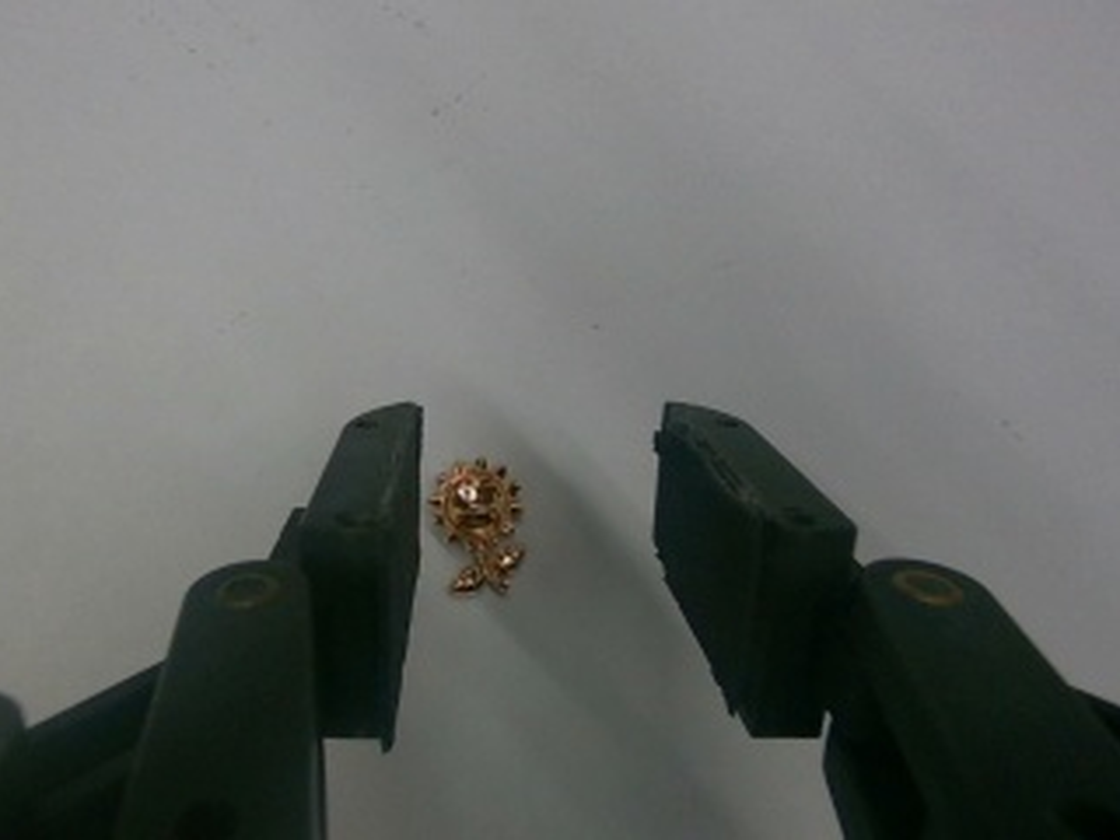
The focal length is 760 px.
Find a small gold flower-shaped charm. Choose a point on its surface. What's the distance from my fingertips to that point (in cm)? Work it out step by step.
Where the fingertips would meet: pixel (531, 463), depth: about 11.2 cm
Small gold flower-shaped charm: pixel (477, 523), depth: about 12.4 cm
Ahead = object depth - fingertip depth = 12.4 - 11.2 = 1.2 cm
Right of the fingertips: about -0.8 cm
Down from the fingertips: about 1.0 cm
Distance = sqrt(ahead^2 + right^2 + down^2) = sqrt(1.2^2 + (-0.8)^2 + 1.0^2) = 1.8 cm
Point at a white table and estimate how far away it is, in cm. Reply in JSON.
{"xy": [78, 211], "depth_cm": 13.6}
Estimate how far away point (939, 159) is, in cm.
13.2
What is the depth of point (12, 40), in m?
0.142
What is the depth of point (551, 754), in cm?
12.0
